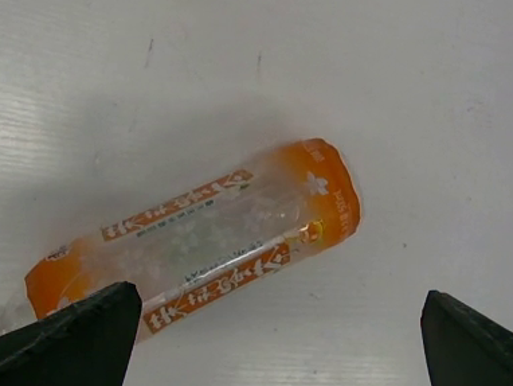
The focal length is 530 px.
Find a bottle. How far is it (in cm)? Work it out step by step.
Location: (286, 206)
Endpoints: (129, 218), (176, 320)
Apparent span = √((176 − 129)² + (320 − 218)²) = 112 px
Actual span ≈ 5.9 cm
Depth = focal length × actual span / apparent span = 530 × 5.9 / 112 = 27.9 cm
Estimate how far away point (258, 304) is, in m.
0.34
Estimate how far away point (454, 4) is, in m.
0.36
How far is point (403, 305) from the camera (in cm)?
38.6
